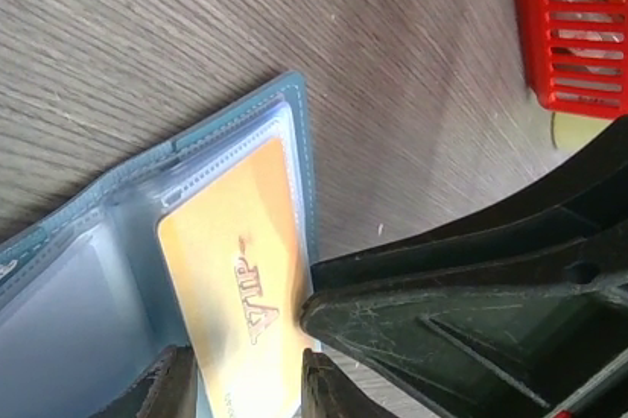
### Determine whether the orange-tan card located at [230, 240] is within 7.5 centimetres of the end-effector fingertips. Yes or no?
Yes.

